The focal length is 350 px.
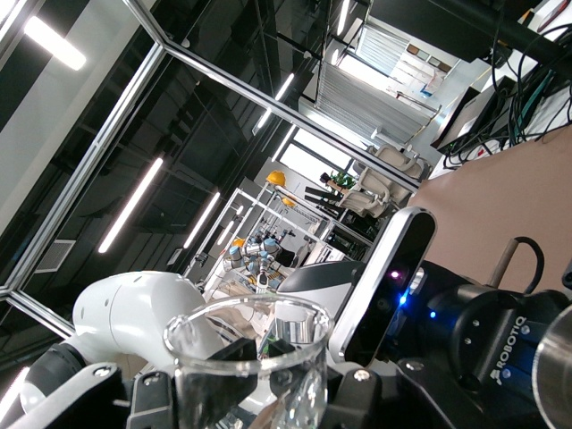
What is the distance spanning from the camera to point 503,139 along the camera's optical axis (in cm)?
79.8

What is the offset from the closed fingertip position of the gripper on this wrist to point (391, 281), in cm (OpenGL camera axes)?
(6.2, 2.7, -0.9)

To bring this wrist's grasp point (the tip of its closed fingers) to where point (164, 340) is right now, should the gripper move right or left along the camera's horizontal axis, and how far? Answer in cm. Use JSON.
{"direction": "left", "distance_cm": 2.8}

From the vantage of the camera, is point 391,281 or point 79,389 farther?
point 391,281

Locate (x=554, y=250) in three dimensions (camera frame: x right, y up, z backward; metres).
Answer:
(0.346, -0.045, -0.444)

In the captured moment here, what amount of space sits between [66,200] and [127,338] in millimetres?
1119

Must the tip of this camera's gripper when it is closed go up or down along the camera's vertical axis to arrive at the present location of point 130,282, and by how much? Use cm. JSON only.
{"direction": "down", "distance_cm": 3.0}

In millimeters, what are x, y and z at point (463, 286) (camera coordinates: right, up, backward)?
(95, -38, -187)

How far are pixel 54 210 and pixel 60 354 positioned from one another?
1078mm

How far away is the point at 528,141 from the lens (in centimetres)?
68.2

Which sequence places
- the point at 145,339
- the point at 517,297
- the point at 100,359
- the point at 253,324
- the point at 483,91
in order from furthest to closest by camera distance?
1. the point at 483,91
2. the point at 100,359
3. the point at 145,339
4. the point at 517,297
5. the point at 253,324

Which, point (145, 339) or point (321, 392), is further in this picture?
point (145, 339)

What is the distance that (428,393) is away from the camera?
0.291 feet

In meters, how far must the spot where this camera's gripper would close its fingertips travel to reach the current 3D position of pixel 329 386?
0.06

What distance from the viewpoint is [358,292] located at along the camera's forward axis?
0.592 ft

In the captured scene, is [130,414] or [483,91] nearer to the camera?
[130,414]

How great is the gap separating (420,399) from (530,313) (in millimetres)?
109

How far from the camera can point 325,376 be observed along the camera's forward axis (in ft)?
0.34

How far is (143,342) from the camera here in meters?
0.43

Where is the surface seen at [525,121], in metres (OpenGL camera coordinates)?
(0.521, 0.208, -0.749)

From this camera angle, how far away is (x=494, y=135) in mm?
830

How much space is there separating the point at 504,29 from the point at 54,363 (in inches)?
37.81

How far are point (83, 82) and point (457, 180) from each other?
2.72 metres

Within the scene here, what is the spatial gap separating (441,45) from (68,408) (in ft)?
3.54

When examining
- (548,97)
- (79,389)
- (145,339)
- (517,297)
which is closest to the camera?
(79,389)

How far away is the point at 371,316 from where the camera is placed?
17.4cm

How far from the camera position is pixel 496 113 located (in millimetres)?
877
